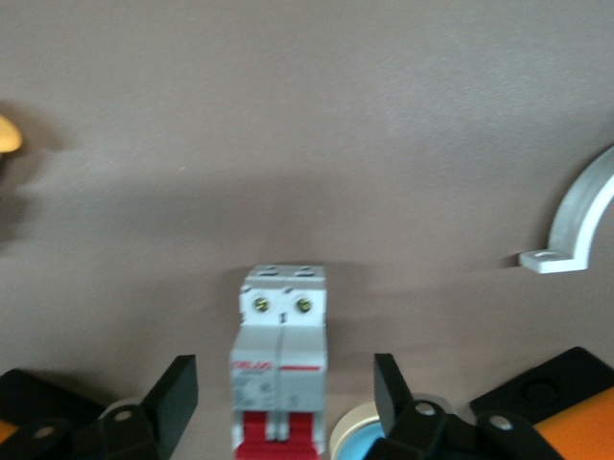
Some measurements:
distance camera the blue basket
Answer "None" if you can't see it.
None
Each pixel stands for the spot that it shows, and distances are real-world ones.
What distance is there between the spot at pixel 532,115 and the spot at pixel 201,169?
It comes to 16.5 cm.
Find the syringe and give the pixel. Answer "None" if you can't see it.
None
